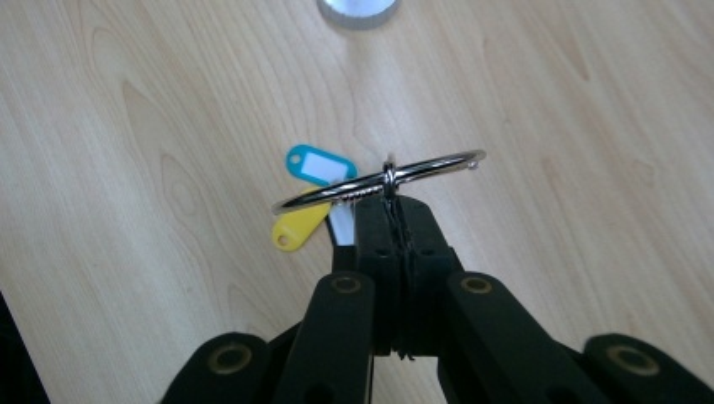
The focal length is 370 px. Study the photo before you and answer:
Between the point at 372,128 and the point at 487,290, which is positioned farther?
the point at 372,128

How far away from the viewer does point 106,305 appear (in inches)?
9.12

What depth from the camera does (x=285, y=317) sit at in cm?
23.4

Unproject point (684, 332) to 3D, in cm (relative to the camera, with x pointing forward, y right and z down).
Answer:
(24.0, 21.6, 8.6)

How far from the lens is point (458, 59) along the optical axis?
9.67 inches

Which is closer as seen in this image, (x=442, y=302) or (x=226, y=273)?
(x=442, y=302)

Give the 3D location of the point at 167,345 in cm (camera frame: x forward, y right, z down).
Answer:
(23.1, -12.0, 9.2)

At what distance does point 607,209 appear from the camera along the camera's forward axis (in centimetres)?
24.2

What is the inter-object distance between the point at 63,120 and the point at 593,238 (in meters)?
0.36

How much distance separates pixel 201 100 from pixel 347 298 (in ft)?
0.71

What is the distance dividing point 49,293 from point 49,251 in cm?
2.7

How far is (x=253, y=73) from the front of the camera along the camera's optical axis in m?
0.24

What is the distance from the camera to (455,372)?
68 mm

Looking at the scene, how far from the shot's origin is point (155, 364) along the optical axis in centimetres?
23.0

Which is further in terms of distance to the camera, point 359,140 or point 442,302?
point 359,140

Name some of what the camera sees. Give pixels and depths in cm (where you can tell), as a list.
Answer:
- yellow tag (297, 228): 23.1 cm
- metal ring (379, 180)
- blue tag (317, 165): 23.5 cm

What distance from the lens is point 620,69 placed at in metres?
0.25

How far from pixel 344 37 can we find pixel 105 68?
160 millimetres
